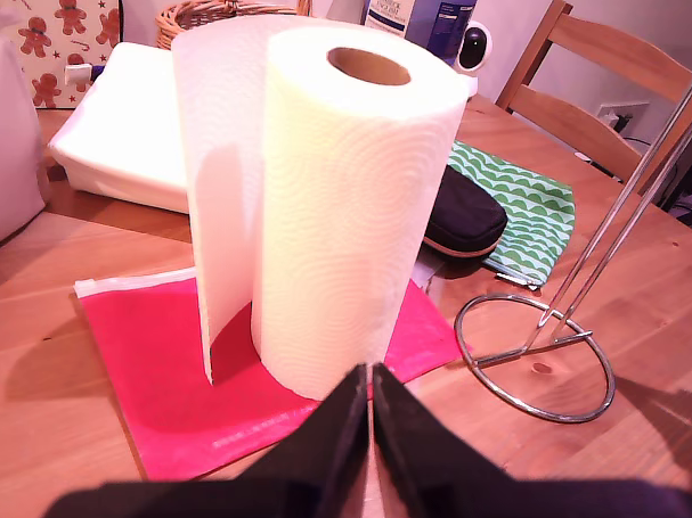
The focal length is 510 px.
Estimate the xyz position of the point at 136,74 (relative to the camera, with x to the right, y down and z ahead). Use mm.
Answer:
(-188, -165, 470)

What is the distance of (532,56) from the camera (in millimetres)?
954

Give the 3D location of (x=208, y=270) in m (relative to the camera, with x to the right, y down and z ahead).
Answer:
(-0.078, 0.006, 0.293)

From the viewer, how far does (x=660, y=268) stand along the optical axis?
59.8 cm

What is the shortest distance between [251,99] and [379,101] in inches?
3.53

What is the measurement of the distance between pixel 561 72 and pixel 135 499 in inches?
53.18

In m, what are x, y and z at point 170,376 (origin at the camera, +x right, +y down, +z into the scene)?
(-0.114, 0.076, 0.336)

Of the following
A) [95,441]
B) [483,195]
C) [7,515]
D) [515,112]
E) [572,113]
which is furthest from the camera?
[515,112]

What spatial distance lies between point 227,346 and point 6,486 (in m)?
0.146

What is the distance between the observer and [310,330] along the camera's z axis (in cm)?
30.2

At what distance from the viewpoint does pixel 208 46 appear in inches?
9.50

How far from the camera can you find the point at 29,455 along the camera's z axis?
11.06 inches

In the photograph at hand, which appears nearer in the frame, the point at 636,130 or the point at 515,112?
the point at 515,112

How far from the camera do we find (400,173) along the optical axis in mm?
231

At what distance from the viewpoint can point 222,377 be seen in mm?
345

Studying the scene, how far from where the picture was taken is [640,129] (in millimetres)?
1609

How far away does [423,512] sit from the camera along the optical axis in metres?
0.072

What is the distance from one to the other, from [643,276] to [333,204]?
0.480 m

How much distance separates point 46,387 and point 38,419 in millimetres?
22

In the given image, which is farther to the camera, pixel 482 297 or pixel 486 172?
pixel 486 172

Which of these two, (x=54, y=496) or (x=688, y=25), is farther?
(x=688, y=25)

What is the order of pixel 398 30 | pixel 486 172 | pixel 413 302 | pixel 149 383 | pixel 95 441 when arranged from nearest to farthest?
pixel 95 441
pixel 149 383
pixel 413 302
pixel 486 172
pixel 398 30

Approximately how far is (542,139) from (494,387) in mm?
570
